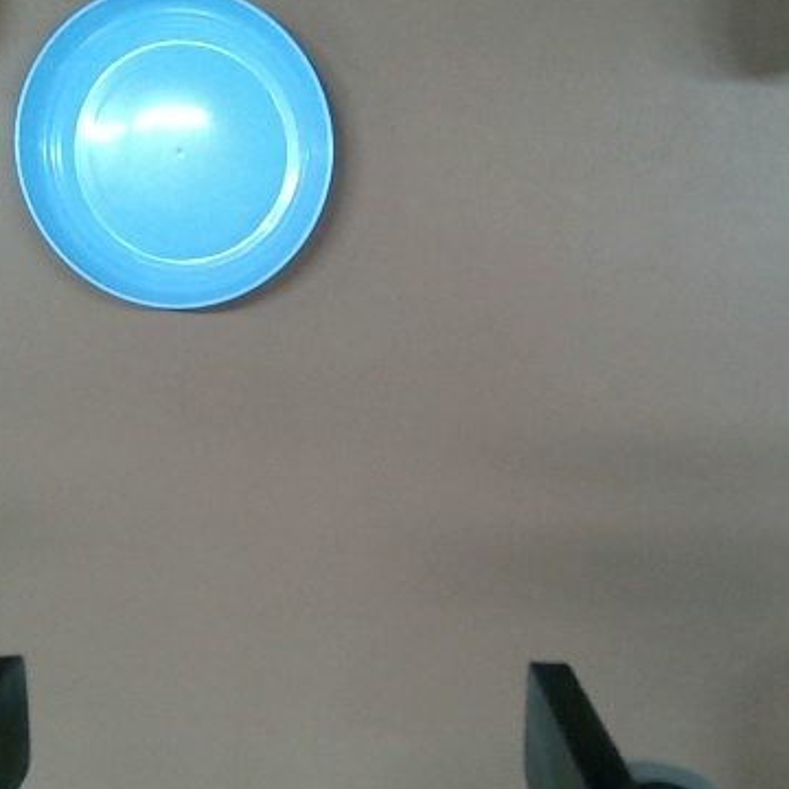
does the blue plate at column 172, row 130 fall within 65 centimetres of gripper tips Yes
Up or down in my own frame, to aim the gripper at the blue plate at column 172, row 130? Up
